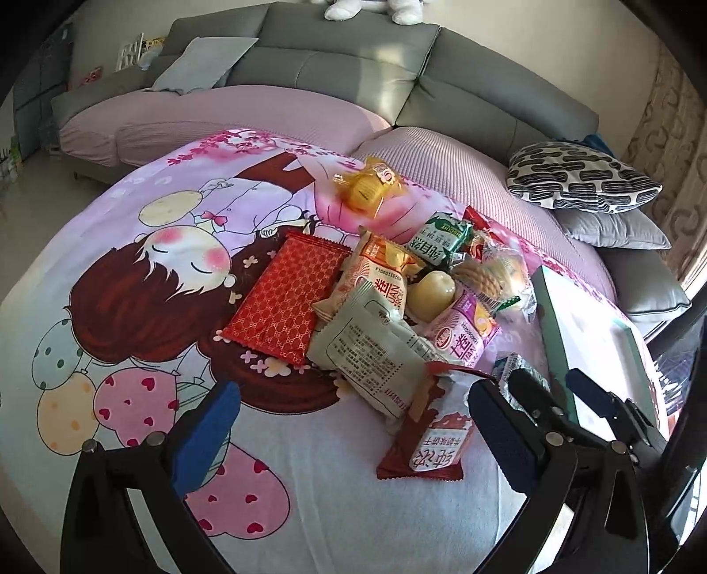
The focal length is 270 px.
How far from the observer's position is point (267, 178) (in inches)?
11.09

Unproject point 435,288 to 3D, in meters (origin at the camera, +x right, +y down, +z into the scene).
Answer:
(0.066, -0.013, 0.211)

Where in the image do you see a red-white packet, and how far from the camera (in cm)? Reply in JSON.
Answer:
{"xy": [437, 436], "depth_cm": 13.6}

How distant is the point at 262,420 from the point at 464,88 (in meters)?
1.142

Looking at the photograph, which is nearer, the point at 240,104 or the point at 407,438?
the point at 407,438

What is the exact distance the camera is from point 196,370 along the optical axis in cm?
15.1

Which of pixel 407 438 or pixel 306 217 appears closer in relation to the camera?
pixel 407 438

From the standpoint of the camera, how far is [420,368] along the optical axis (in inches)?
6.13

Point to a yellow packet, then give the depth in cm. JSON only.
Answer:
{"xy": [369, 188], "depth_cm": 27.4}

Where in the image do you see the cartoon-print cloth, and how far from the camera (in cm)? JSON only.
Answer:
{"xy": [132, 274], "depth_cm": 16.8}

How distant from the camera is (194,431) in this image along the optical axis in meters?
0.067

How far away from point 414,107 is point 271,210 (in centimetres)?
85.9

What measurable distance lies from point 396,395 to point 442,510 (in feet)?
0.288

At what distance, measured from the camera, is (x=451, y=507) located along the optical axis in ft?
0.434

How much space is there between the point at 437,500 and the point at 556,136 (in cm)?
122.0

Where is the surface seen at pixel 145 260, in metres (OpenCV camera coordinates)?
(-0.176, -0.037, 0.180)

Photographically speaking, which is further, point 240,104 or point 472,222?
point 240,104

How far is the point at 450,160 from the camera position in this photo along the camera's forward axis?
0.511 metres

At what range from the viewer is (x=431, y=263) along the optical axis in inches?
9.76

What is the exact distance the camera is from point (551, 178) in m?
0.444
